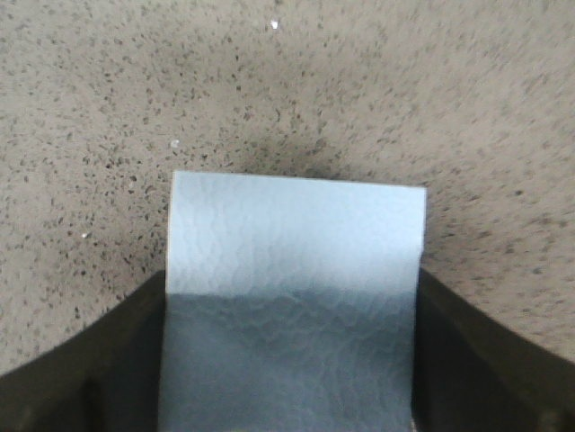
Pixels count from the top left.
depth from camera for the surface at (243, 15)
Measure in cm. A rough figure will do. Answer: about 20 cm
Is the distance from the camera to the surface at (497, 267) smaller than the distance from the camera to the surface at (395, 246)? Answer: no
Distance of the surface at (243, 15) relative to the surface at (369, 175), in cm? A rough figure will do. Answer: about 9 cm
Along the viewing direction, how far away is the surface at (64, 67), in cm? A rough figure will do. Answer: about 20 cm
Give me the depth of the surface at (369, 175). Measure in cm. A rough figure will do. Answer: about 20 cm
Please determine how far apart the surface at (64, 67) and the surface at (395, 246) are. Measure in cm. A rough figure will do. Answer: about 17 cm
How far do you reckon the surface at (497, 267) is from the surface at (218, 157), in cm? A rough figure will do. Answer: about 13 cm
